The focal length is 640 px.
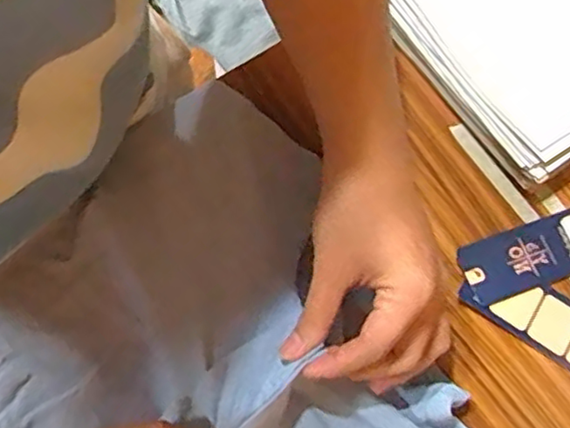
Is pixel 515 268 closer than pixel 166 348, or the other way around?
pixel 166 348

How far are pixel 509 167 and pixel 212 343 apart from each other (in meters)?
0.26

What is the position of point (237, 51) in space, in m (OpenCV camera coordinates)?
(-0.068, -0.234, 0.907)

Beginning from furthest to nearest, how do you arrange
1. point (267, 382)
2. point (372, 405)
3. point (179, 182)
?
point (179, 182) > point (372, 405) > point (267, 382)

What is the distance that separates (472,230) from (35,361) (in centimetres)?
33.1

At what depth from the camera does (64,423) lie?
432 millimetres

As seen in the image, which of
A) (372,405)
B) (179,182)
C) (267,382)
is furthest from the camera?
(179,182)

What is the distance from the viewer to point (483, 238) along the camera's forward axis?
0.48 metres

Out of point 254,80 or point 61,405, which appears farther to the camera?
point 254,80

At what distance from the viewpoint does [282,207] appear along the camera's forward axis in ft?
1.53

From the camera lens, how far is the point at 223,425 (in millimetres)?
370

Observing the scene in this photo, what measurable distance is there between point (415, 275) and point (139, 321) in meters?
0.19

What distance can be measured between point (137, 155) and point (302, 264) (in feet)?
0.50

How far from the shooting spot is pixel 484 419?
17.81 inches

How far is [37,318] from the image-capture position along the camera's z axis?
1.473 ft

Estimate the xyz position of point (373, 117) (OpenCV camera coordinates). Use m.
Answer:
(0.051, -0.056, 0.369)

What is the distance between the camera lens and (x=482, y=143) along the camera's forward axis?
50.0cm

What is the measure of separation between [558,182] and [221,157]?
0.847ft

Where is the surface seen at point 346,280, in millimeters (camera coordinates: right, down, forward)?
(36, 39, 380)

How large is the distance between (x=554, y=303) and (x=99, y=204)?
13.26 inches

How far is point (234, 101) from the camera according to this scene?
498 mm

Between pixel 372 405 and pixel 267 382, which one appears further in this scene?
pixel 372 405

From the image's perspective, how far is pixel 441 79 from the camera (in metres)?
0.50
